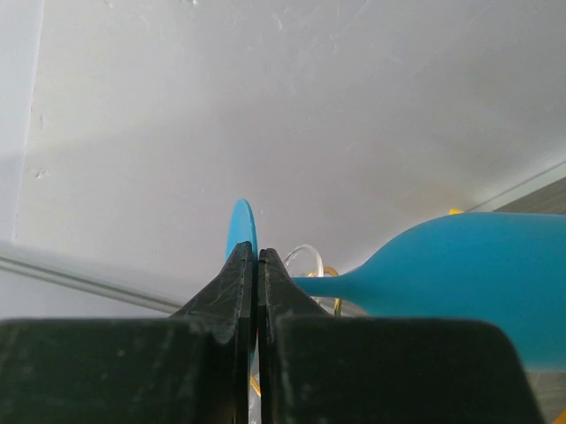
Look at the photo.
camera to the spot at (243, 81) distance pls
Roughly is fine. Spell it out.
forty-two centimetres
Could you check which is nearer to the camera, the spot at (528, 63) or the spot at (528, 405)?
the spot at (528, 405)
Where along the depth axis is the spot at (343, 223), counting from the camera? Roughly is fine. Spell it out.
sixty-three centimetres
